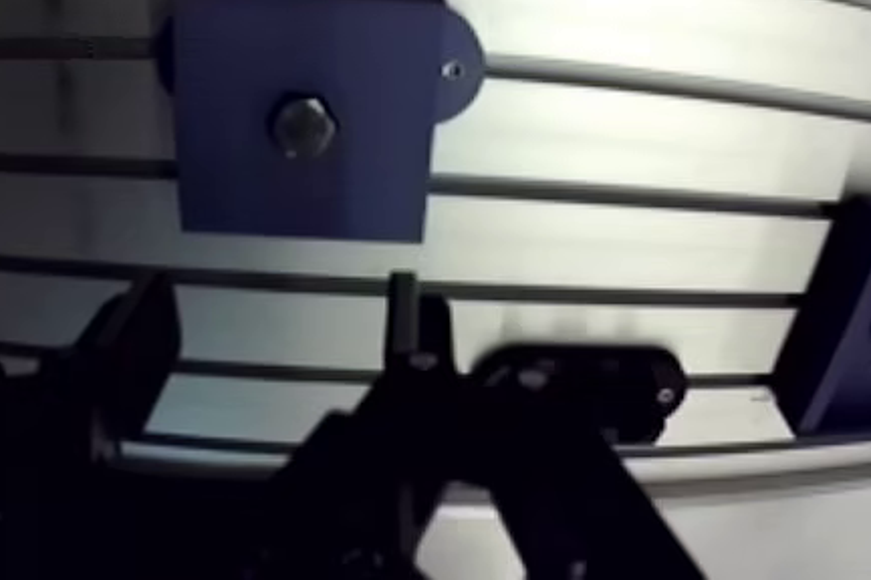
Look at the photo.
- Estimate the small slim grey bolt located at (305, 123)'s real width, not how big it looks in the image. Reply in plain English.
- The physical width of the small slim grey bolt located at (305, 123) comes out to 18 mm.
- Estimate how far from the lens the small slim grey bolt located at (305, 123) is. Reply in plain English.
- The distance between the camera and the small slim grey bolt located at (305, 123) comes out to 211 mm.
